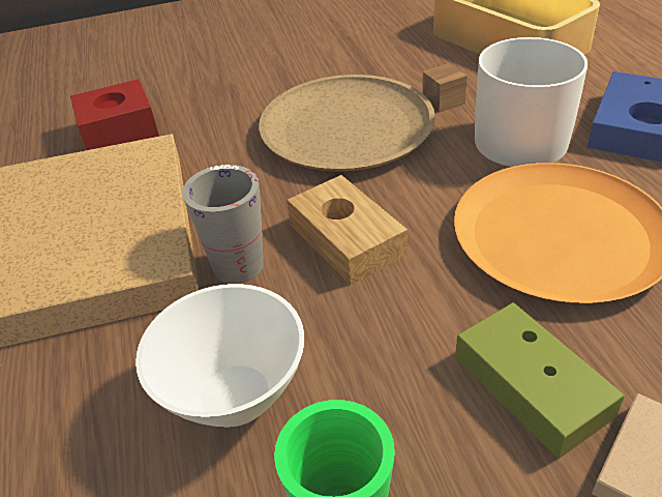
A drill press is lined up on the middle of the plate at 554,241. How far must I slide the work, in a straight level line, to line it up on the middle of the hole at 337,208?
148 mm.

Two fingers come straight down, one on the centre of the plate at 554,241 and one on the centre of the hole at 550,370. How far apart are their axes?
128 mm.

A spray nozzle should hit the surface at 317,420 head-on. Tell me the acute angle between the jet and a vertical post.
85°.

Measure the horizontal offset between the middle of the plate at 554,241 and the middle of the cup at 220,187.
216 mm.

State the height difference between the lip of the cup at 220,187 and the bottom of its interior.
58 mm.

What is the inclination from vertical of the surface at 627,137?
0°.

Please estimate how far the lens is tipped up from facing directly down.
48°.

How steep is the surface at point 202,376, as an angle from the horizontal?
57°.

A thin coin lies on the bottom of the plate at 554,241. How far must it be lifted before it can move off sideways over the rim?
9 mm.

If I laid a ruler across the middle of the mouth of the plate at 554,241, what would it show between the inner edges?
137 mm.

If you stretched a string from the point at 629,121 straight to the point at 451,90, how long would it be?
143 mm.

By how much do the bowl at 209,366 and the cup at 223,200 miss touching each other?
40 mm.

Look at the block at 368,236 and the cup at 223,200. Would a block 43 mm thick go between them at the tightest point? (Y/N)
N.

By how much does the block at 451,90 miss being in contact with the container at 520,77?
34 mm.

